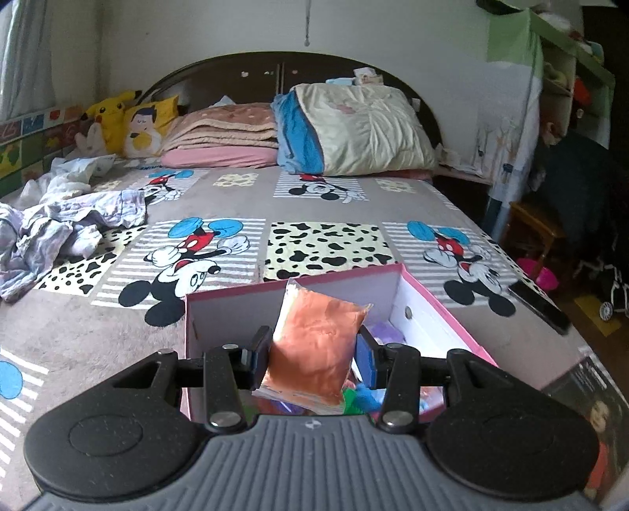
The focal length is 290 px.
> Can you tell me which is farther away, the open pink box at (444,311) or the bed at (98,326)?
I think the bed.
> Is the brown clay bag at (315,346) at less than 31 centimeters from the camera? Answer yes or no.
yes
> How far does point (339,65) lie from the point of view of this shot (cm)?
Depth: 138.3 centimeters.
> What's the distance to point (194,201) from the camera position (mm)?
It's 817 millimeters away.
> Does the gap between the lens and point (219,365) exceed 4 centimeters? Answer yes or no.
yes
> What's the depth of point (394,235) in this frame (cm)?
Maybe 69.5 centimeters.
